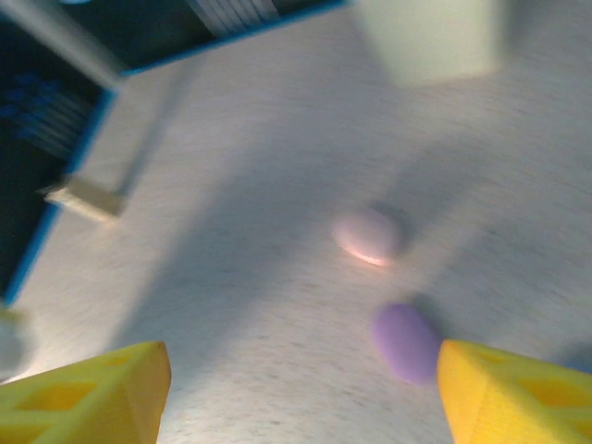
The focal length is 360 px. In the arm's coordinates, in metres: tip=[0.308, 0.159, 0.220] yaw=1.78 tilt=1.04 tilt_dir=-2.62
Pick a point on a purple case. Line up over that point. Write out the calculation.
Purple case: pixel (406, 342)
Where the gripper would land: (442, 400)
Offset right in the image ≈ -0.014 m
Offset up in the image ≈ 0.037 m
Image right, in the arm's axes = (cos(yaw), sin(yaw)) = (cos(1.78), sin(1.78)) = (-0.208, 0.978)
Image up, in the arm's axes = (-sin(yaw), cos(yaw)) = (-0.978, -0.208)
Move = offset right · image right + offset up · image up = -0.014 · (-0.208, 0.978) + 0.037 · (-0.978, -0.208) = (-0.033, -0.021) m
Target = tip + move = (0.308, 0.159) + (-0.033, -0.021) = (0.275, 0.138) m
Distance to move = √((-0.033)² + (-0.021)²) = 0.039 m
Lined up before the move (within 0.02 m)? 0.039 ≥ 0.02, so no
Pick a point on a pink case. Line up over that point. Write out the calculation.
Pink case: pixel (367, 234)
Where the gripper would land: (442, 400)
Offset right in the image ≈ -0.032 m
Offset up in the image ≈ 0.127 m
Image right, in the arm's axes = (cos(yaw), sin(yaw)) = (cos(1.78), sin(1.78)) = (-0.208, 0.978)
Image up, in the arm's axes = (-sin(yaw), cos(yaw)) = (-0.978, -0.208)
Move = offset right · image right + offset up · image up = -0.032 · (-0.208, 0.978) + 0.127 · (-0.978, -0.208) = (-0.118, -0.058) m
Target = tip + move = (0.308, 0.159) + (-0.118, -0.058) = (0.190, 0.101) m
Distance to move = √((-0.118)² + (-0.058)²) = 0.131 m
Lined up before the move (within 0.02 m)? 0.131 ≥ 0.02, so no
